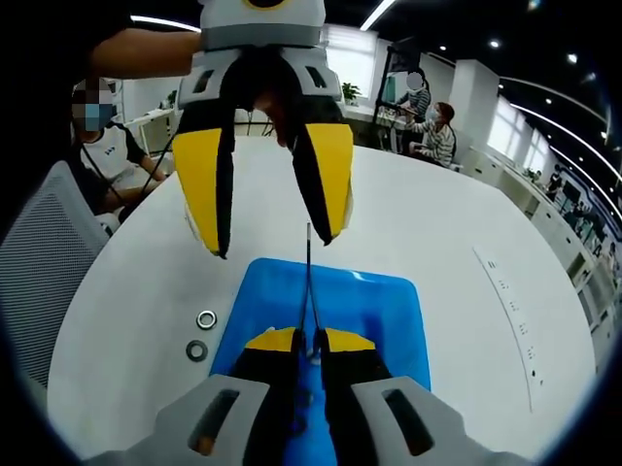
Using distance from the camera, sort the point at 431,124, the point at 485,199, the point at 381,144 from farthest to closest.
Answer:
the point at 381,144, the point at 431,124, the point at 485,199

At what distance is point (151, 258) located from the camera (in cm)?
18.6

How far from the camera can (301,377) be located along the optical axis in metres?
0.125

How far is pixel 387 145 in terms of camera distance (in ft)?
6.743

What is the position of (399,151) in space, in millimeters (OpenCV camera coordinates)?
(980, -959, 2021)

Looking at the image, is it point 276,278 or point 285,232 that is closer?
point 276,278

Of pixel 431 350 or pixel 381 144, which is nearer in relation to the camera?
pixel 431 350

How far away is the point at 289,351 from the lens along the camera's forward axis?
3.24 inches

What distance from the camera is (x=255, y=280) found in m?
0.136

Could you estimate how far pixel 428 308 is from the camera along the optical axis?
0.603 ft

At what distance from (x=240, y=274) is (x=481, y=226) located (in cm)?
46.5

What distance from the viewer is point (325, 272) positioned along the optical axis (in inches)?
5.61

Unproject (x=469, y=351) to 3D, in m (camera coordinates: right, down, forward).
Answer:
(0.163, 0.119, 0.141)

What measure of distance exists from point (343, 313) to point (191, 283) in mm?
147

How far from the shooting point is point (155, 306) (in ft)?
0.478

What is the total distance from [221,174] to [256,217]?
200 millimetres

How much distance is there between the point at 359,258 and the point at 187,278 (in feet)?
0.618

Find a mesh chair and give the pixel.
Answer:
[44, 272]
